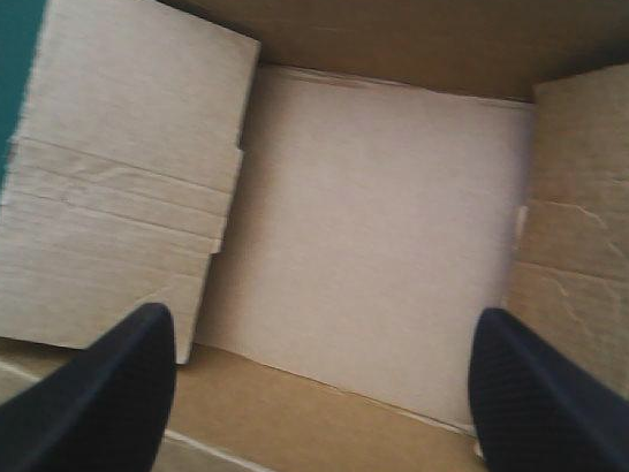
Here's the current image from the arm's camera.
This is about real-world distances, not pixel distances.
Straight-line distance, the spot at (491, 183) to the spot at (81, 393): 263 mm.
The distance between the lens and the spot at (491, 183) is 308 mm.
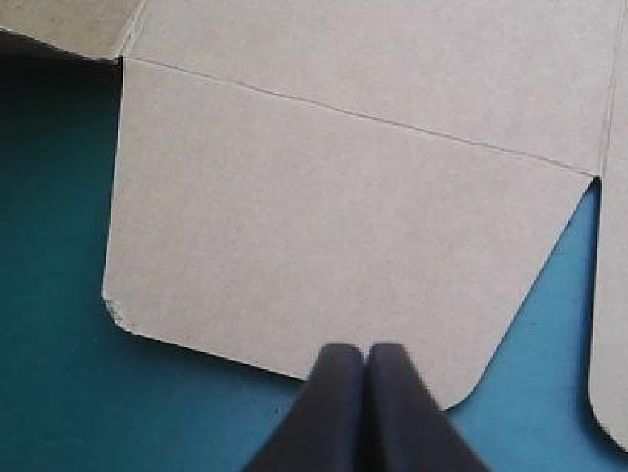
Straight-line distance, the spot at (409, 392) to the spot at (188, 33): 242 mm.
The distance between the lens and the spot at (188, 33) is 310 mm.
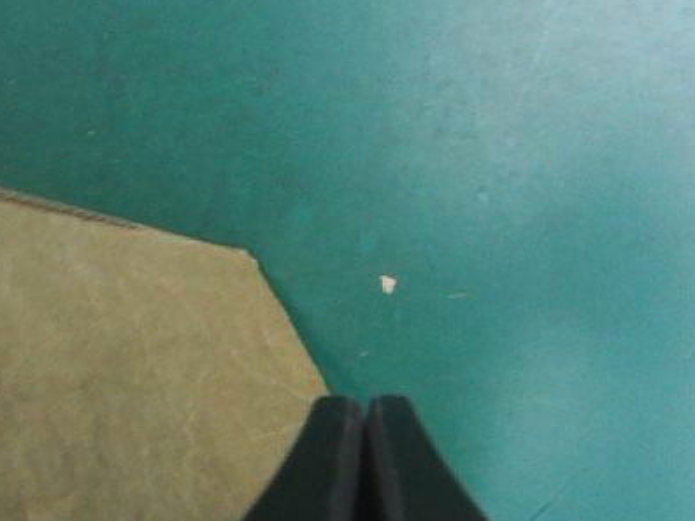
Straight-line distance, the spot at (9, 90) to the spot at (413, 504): 234 mm.
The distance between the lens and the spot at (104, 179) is 273 mm.
